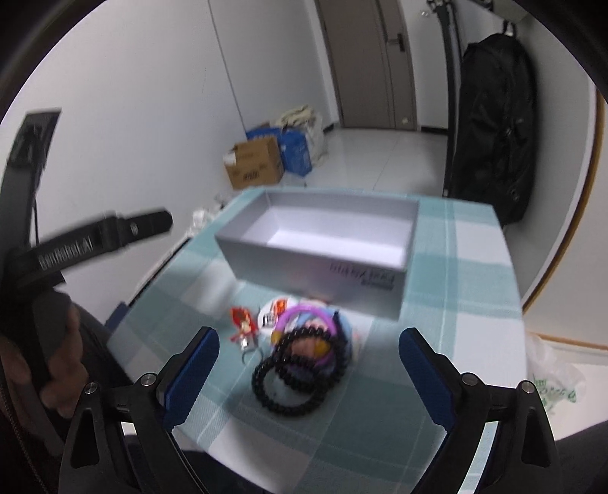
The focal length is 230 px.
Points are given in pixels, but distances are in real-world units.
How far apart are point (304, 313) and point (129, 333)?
23.2cm

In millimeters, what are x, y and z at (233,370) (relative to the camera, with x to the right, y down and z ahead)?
(-66, 91, 177)

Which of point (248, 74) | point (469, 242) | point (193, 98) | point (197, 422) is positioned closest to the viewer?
point (197, 422)

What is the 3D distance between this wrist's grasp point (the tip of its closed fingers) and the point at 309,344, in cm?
4.0

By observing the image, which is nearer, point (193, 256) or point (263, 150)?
point (193, 256)

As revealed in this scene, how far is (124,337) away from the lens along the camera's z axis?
0.716 ft

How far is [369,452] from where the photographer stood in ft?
0.372

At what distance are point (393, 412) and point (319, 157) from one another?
1.671 metres

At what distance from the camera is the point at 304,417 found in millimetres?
141

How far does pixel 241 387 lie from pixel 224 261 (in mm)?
171

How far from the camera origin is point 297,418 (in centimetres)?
14.1

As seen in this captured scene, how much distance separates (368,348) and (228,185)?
1263mm

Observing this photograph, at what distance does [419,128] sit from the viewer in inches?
73.76

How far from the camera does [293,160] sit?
1273 mm

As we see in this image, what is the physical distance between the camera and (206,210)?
1.033 m

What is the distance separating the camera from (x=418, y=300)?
7.65 inches

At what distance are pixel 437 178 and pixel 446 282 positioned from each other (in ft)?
4.167

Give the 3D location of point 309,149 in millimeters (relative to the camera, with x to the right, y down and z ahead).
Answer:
(-4, -751, 1409)

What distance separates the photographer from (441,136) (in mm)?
1758

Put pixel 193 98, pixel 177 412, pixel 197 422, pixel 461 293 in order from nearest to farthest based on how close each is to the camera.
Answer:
pixel 177 412, pixel 197 422, pixel 461 293, pixel 193 98

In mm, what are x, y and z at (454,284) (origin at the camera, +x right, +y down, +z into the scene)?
(139, 20, 196)

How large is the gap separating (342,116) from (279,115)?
1034mm

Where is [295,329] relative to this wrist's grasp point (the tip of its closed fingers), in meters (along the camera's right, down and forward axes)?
(-0.012, 0.009, 0.029)

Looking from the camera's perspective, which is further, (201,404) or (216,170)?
(216,170)

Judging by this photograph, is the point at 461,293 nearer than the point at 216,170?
Yes

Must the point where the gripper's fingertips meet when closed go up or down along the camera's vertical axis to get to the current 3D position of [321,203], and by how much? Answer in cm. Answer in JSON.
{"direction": "up", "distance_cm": 10.4}

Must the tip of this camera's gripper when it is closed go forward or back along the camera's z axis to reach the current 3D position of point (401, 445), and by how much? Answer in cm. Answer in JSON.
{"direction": "back", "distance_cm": 1.8}
